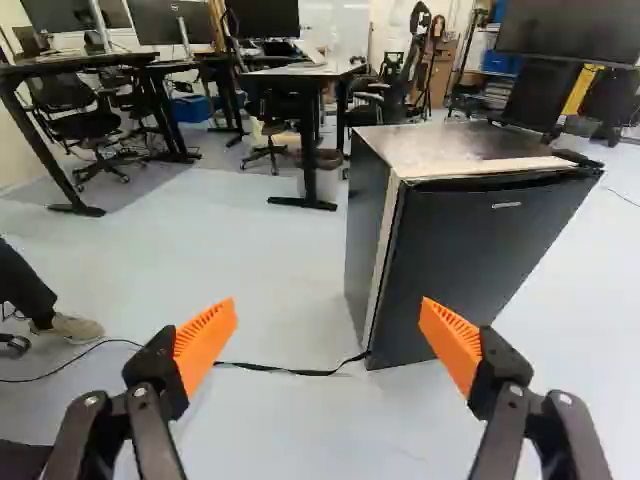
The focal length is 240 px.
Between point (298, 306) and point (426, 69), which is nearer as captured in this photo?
point (298, 306)

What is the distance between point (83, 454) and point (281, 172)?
250.0 cm

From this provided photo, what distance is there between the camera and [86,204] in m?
1.94

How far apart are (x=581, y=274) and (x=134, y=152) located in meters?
4.29

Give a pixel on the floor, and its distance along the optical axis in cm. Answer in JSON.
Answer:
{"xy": [270, 250], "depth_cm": 147.9}

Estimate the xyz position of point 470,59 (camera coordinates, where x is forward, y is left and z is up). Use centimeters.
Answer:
(397.6, -238.0, 323.1)

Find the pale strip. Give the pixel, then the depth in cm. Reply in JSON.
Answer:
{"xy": [381, 259], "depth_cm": 63.7}

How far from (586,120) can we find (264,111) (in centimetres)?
379.7

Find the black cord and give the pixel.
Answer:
[271,368]

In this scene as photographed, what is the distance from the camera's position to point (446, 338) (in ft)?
0.48

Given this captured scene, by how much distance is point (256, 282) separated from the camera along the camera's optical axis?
4.188 feet

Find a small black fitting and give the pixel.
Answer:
[577,158]

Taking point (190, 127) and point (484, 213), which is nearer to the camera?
point (484, 213)

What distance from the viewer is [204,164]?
258.4cm

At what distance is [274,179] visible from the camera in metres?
2.27

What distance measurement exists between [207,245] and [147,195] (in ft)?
3.42

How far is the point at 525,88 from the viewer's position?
10.740 feet

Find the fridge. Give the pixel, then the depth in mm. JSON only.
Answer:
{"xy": [365, 230], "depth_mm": 744}

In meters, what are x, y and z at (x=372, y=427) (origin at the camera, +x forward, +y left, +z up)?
(0.799, -0.143, -0.597)

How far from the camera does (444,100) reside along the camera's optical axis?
4465mm

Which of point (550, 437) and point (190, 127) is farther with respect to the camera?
point (190, 127)

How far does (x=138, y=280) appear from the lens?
1.29 metres
